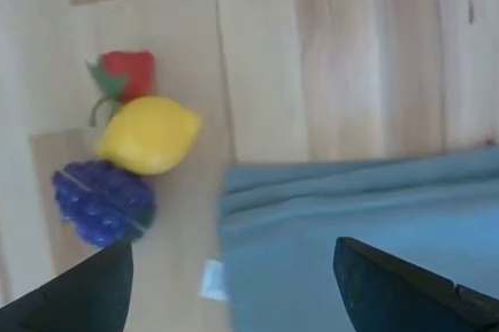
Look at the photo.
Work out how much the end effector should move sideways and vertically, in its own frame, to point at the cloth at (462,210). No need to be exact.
right: 13 centimeters, down: 3 centimeters
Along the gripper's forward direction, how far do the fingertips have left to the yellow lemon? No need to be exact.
10 centimeters
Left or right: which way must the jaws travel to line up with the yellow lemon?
left
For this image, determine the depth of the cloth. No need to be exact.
20 centimeters
